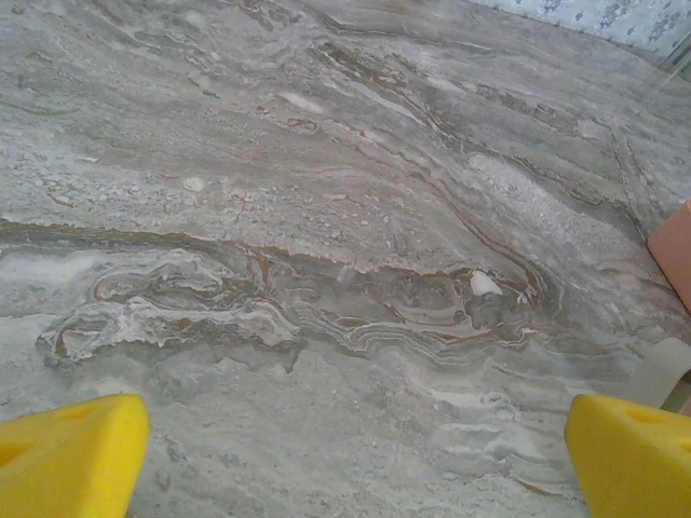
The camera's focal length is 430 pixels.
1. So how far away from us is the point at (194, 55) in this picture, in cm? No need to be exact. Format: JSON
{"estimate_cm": 30}
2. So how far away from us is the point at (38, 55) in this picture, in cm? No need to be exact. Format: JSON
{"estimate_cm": 25}
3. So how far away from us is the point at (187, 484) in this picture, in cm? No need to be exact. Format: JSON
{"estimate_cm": 15}
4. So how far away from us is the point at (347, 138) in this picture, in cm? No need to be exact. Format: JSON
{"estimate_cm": 30}
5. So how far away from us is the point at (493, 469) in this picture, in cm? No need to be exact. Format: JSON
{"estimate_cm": 19}
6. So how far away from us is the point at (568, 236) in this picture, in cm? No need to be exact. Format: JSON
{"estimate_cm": 32}
